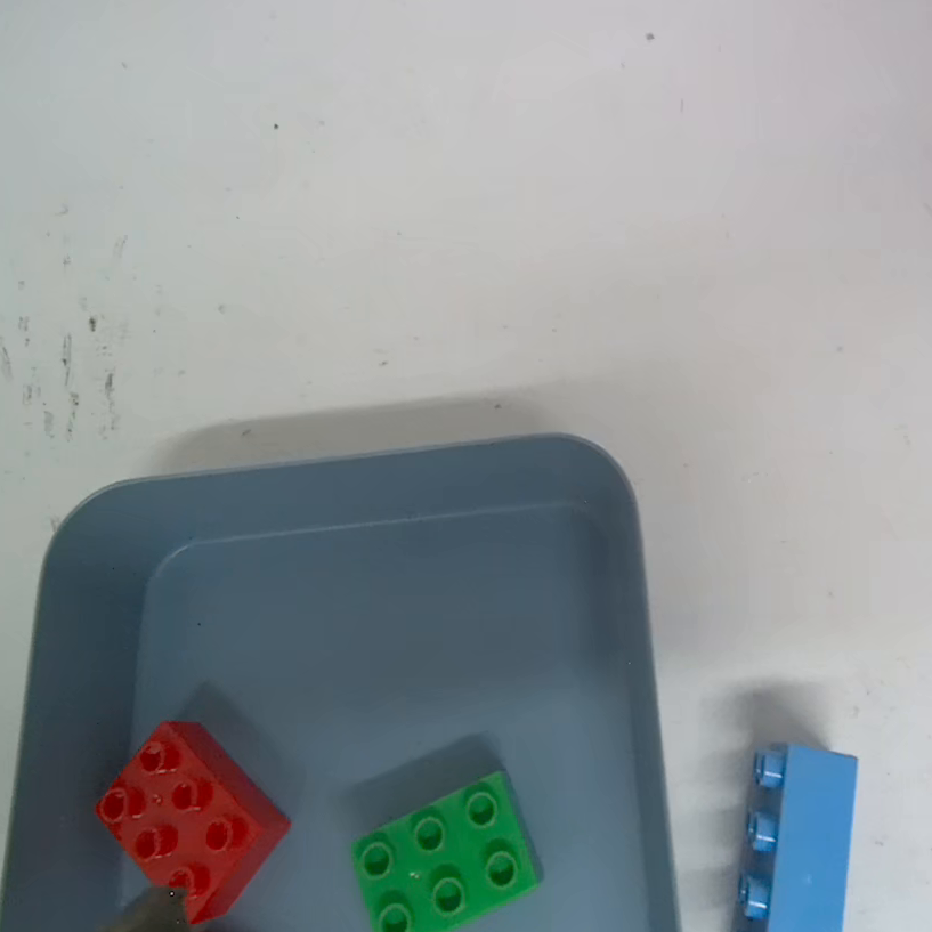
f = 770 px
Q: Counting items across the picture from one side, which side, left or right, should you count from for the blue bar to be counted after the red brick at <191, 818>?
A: Left
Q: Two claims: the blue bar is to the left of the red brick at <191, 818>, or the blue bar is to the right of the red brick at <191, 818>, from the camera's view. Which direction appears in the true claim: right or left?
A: Right
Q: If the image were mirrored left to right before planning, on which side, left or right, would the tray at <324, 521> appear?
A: Right
